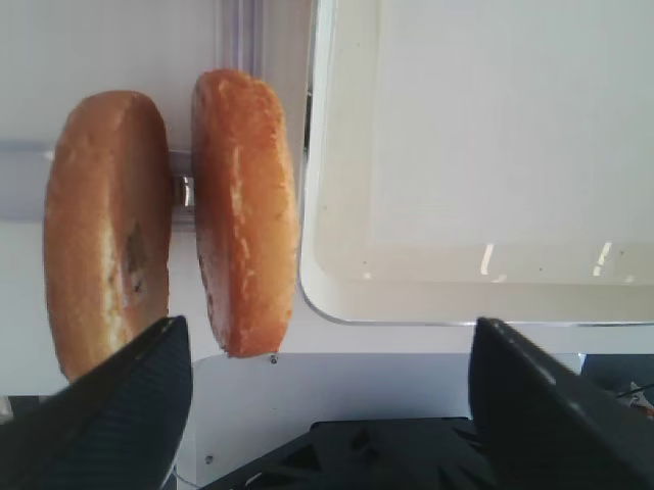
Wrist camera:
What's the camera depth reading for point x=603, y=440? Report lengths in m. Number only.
0.069

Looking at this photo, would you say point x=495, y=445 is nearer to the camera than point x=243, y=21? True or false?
True

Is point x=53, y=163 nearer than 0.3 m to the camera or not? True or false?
True

